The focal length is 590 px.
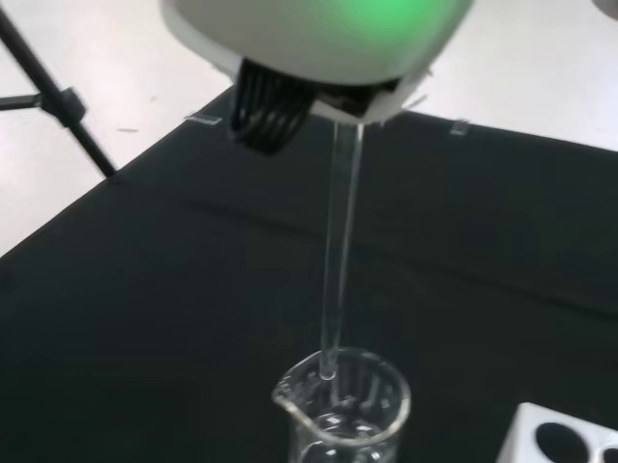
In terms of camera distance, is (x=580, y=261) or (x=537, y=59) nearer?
(x=580, y=261)

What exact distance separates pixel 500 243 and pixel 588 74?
5.110ft

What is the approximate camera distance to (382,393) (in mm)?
349

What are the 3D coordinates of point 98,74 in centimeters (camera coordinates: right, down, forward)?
(-87.9, -65.1, 244.8)

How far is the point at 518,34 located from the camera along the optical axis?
7.256 ft

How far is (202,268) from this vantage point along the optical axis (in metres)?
0.56

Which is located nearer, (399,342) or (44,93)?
(399,342)

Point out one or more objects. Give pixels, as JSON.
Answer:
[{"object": "glass rod", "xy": [339, 257]}, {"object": "small clear beaker", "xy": [345, 411]}]

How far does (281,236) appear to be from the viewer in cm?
60.4

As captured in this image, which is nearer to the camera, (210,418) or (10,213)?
(210,418)

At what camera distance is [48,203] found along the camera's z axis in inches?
65.19

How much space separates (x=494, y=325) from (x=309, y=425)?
258mm

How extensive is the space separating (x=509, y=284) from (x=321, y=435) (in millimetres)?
314

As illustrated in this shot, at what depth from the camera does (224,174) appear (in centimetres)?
70.2

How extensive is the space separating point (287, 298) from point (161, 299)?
0.11 m

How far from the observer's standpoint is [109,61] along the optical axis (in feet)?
8.41

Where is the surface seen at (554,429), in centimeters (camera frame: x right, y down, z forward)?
(13.6, 11.1, 33.3)

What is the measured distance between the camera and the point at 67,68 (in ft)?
8.14
